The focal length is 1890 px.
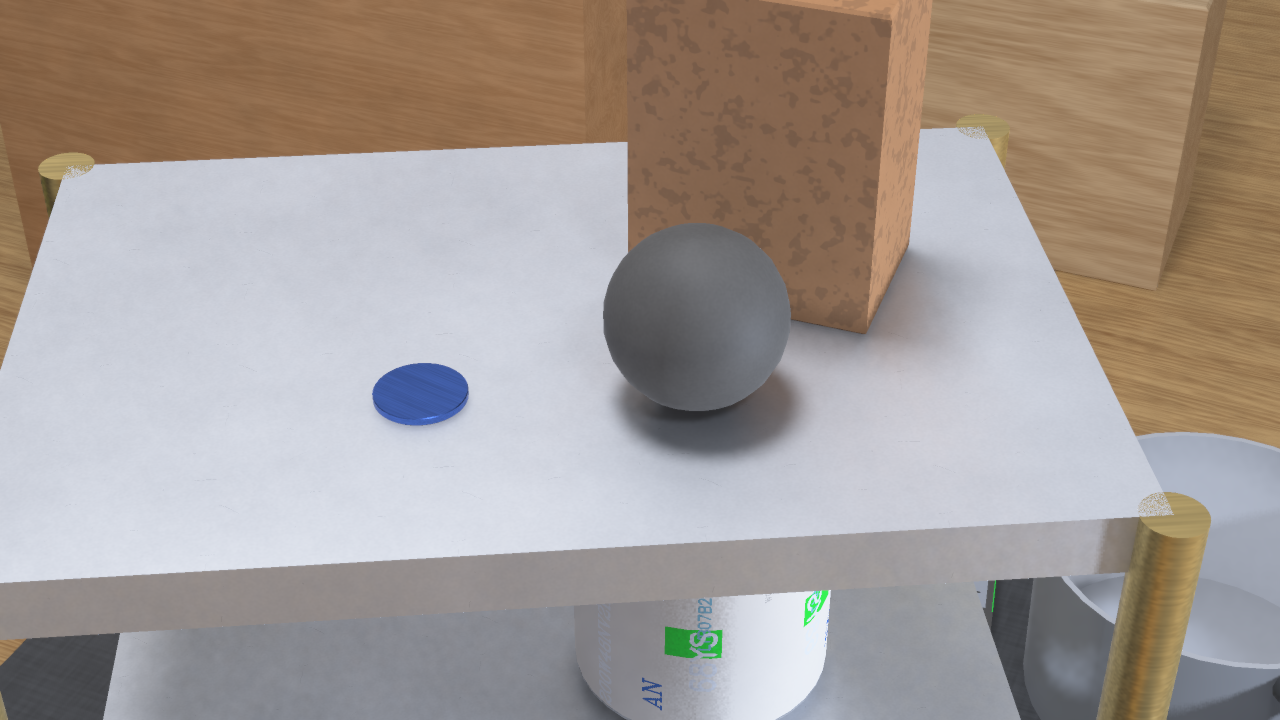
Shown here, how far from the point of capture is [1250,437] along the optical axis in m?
2.188

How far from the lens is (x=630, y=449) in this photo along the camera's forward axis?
0.426 metres

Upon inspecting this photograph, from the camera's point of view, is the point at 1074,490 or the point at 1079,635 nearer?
the point at 1074,490

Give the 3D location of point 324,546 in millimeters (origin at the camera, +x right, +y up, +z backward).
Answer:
(-67, -39, -399)

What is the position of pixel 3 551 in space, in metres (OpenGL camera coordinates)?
(-0.134, -0.040, -0.398)

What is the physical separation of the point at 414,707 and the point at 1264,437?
1.822 m

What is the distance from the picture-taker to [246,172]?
528mm

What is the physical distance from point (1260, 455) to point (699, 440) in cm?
60.8

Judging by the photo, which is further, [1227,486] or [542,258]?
[1227,486]

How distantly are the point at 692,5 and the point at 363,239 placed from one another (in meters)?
0.121

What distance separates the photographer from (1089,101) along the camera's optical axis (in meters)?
2.328

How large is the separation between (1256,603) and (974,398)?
2.017ft

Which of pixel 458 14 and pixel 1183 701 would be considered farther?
pixel 458 14

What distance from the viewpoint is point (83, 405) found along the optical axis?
439 mm

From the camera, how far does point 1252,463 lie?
0.961m

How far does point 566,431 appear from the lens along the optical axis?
431 millimetres

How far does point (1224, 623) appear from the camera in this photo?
980mm

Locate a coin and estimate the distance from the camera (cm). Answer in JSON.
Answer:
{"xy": [420, 394], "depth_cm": 43.9}
